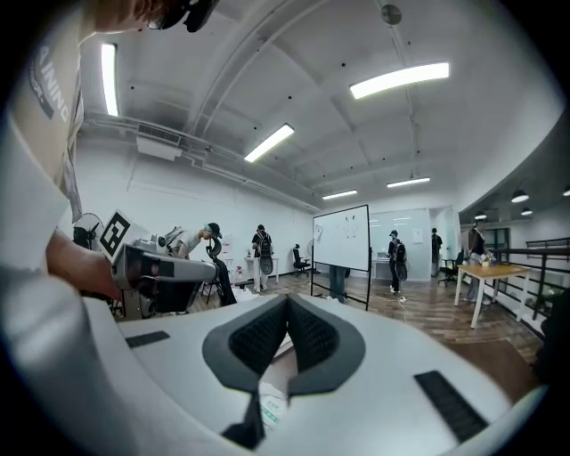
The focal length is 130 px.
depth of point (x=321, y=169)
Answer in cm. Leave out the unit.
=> 446.4
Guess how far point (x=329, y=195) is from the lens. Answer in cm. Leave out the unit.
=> 472.9
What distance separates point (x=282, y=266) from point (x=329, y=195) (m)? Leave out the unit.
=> 3.095
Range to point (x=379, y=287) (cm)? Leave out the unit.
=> 321.5
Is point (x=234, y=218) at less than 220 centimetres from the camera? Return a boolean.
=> False
